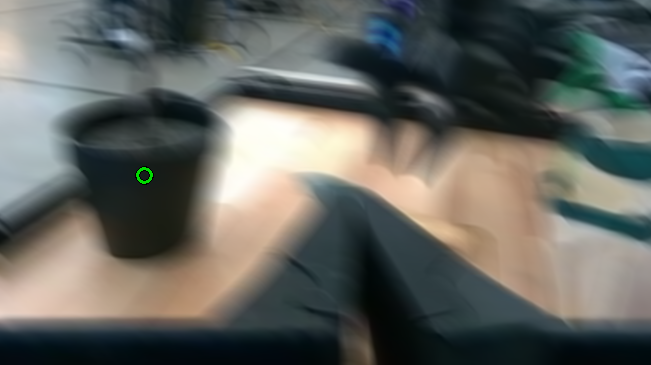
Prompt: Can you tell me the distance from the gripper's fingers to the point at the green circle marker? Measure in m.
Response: 0.307 m, roughly.

